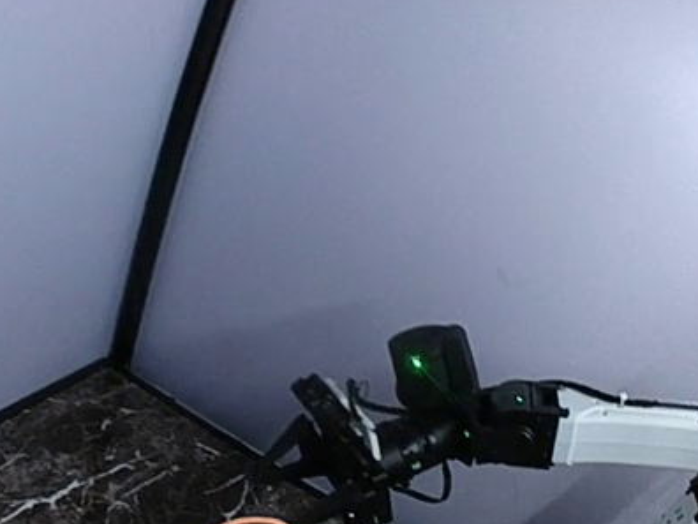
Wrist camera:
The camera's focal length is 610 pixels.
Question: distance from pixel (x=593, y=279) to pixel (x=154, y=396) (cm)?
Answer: My estimate is 70.4 cm.

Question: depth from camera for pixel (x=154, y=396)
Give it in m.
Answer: Around 0.956 m.

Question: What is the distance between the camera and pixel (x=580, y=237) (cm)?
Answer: Pixel (x=580, y=237) sits about 70.9 cm away.

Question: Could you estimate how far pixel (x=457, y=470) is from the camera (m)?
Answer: It's about 0.824 m away.

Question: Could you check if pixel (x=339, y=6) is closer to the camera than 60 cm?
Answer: no

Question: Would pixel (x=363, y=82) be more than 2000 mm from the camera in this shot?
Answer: no

